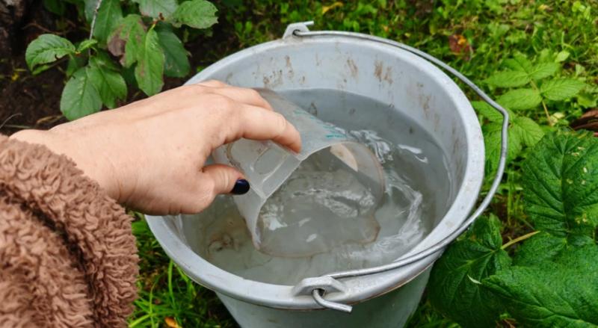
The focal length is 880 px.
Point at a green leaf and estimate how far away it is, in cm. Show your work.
Position in the image: (150, 64)
Endpoints: (149, 95), (151, 28)
Size in pixels = sqrt((151 - 149)^2 + (95 - 28)^2) = 67 px
Physical size: about 7.0 cm
Depth = focal length * physical size / size in pixels = 880 * 7.0 / 67 = 91.9 cm
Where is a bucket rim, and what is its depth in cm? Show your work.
Position in the image: (354, 285)
Endpoints: (195, 280), (480, 130)
Size in pixels = sqrt((480 - 195)^2 + (280 - 130)^2) = 322 px
Physical size: about 27.5 cm
Depth = focal length * physical size / size in pixels = 880 * 27.5 / 322 = 75.2 cm
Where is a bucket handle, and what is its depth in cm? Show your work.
Position in the image: (437, 247)
Endpoints: (350, 310), (421, 52)
Size in pixels = sqrt((421 - 350)^2 + (310 - 52)^2) = 268 px
Physical size: about 21.6 cm
Depth = focal length * physical size / size in pixels = 880 * 21.6 / 268 = 70.9 cm
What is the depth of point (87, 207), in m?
0.627
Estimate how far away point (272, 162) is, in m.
0.846
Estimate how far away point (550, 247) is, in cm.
72.6
